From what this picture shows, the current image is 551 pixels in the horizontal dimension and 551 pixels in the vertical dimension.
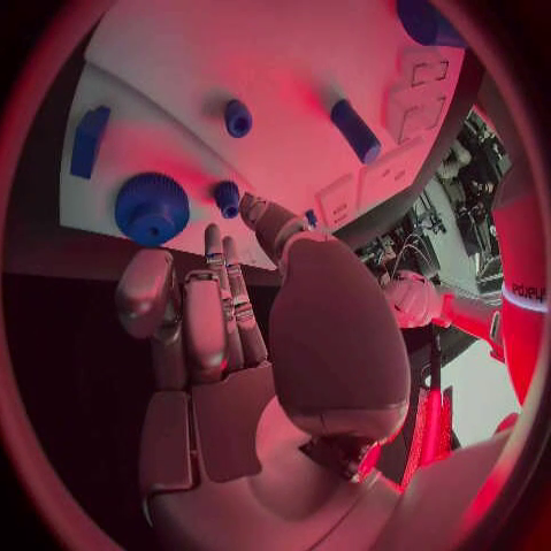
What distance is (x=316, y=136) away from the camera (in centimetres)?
9.9

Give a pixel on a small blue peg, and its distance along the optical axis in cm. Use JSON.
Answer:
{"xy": [228, 197], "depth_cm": 11.4}

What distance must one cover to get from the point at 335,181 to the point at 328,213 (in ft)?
0.19

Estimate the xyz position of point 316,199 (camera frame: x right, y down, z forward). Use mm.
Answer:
(55, -81, 192)

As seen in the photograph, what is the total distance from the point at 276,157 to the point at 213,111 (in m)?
0.06

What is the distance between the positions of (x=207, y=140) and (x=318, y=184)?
12.7 centimetres

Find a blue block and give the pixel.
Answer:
(89,142)

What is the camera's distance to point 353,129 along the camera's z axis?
7.3cm

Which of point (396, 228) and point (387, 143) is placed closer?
point (387, 143)

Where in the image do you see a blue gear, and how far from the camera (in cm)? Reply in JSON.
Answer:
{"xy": [150, 206], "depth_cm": 8.4}

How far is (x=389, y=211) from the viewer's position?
35.0cm

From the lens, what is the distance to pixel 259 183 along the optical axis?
12.6 centimetres

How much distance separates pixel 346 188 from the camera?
18.0 cm

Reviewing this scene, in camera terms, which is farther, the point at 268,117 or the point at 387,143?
the point at 387,143

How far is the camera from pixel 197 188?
0.11m

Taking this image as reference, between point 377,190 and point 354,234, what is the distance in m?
0.20

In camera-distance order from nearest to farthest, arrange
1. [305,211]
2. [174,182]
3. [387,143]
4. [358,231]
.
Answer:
[174,182], [387,143], [305,211], [358,231]

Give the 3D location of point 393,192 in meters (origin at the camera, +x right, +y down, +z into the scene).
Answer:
(0.249, -0.138, 0.252)

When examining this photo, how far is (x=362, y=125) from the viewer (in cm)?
7.0

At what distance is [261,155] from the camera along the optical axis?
10.0 cm
